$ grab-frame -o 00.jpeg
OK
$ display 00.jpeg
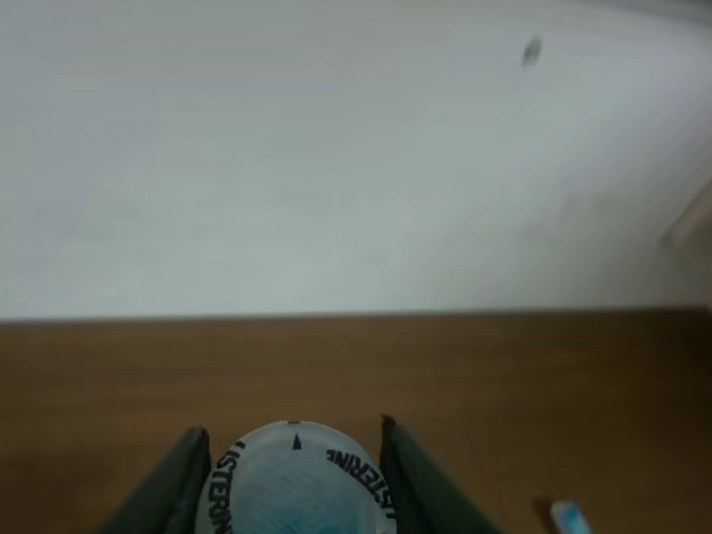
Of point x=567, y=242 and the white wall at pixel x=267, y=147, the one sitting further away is point x=567, y=242.
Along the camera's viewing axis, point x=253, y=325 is 58.8 centimeters out.
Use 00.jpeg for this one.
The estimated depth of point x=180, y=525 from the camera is 6.6 centimeters.
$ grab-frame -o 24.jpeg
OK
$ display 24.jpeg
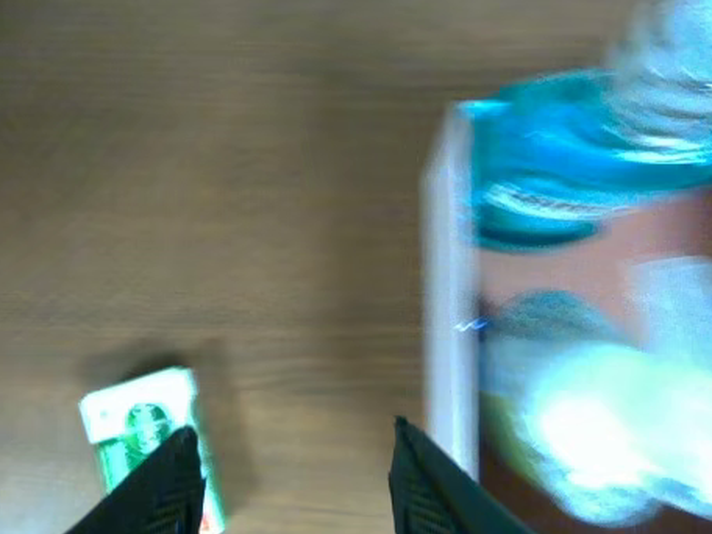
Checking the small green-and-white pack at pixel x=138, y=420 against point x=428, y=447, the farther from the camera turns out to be the small green-and-white pack at pixel x=138, y=420.
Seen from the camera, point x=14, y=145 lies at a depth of 31.2 centimeters.
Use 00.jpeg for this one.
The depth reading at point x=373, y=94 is 45.1 centimeters.
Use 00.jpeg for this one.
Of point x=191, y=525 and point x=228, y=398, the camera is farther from point x=228, y=398.
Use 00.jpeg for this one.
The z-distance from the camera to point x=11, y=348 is 46.8 centimeters.
